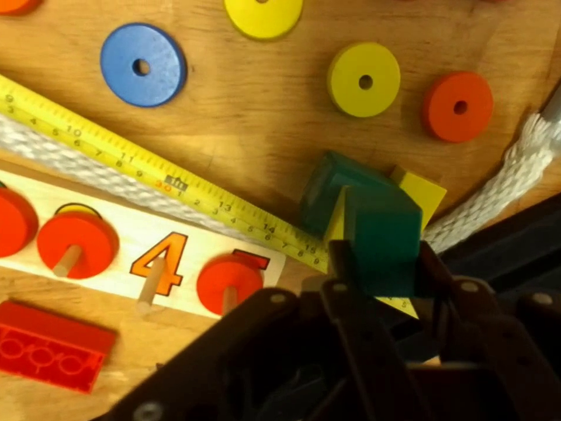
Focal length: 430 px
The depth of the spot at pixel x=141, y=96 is 0.208 meters.
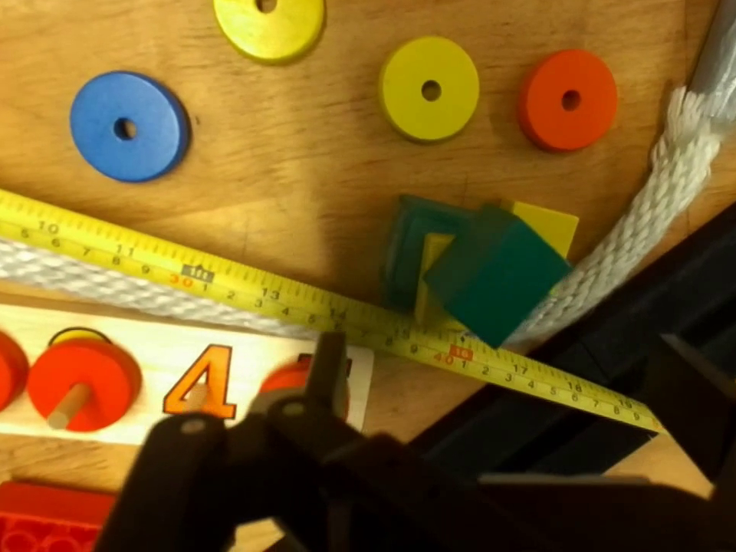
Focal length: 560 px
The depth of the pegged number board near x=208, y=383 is 0.225 meters.
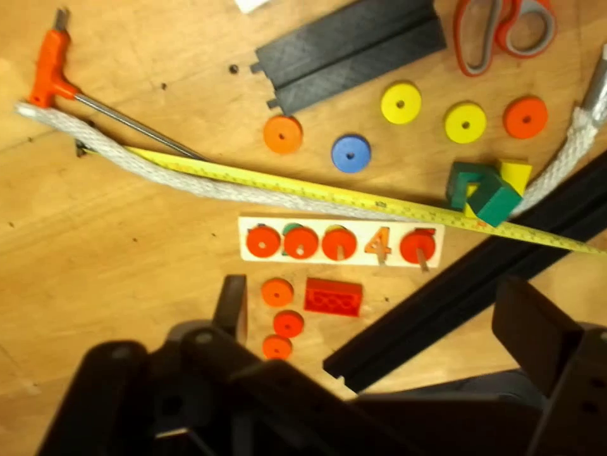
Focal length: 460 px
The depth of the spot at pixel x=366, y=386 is 0.592 meters.
